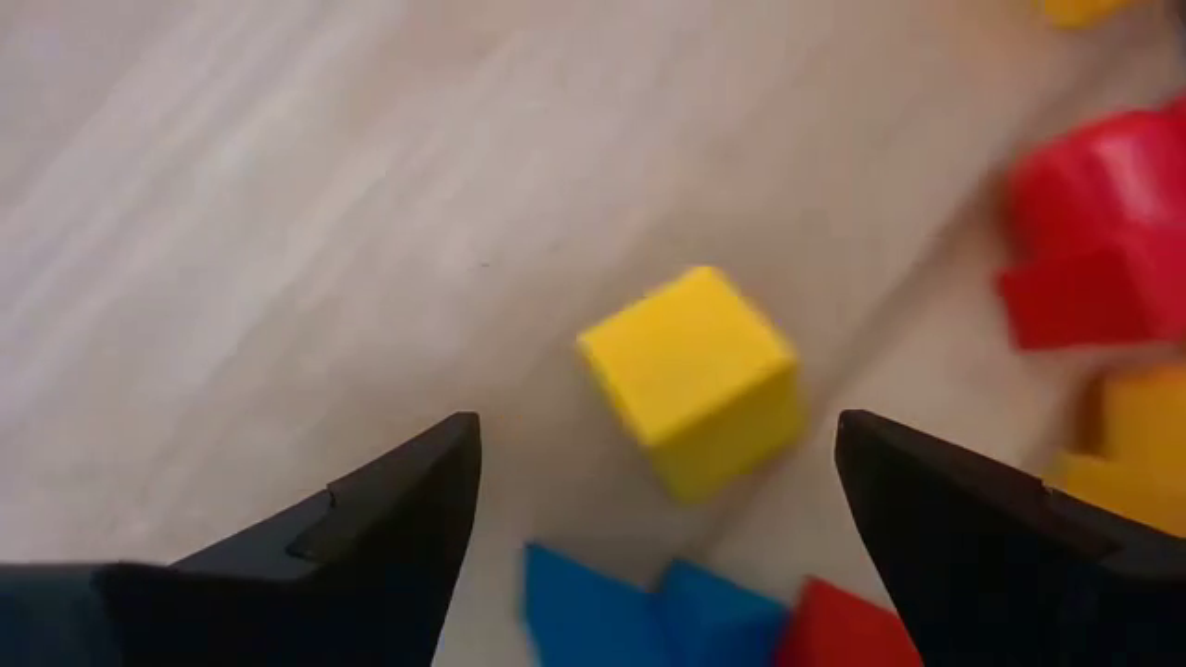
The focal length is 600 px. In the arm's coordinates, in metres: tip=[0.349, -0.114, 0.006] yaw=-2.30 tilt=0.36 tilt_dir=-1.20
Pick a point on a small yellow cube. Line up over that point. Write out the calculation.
Small yellow cube: at (692, 377)
Going straight down, the gripper lands at: (653, 444)
Gap right in the picture ≈ 0.004 m
Gap up in the picture ≈ 0.013 m
Picture right, in the arm's axes = (cos(yaw), sin(yaw)) = (cos(-2.30), sin(-2.30)) = (-0.666, -0.746)
Picture up, in the arm's axes = (-sin(yaw), cos(yaw)) = (0.746, -0.666)
Move = gap right · picture right + gap up · picture up = 0.004 · (-0.666, -0.746) + 0.013 · (0.746, -0.666) = (0.007, -0.012) m
New position = tip + move = (0.349, -0.114) + (0.007, -0.012) = (0.356, -0.126) m
Distance to move = √(0.007² + (-0.012)²) = 0.014 m
Lined up before moving (within 0.02 m)? 0.014 < 0.02, so yes
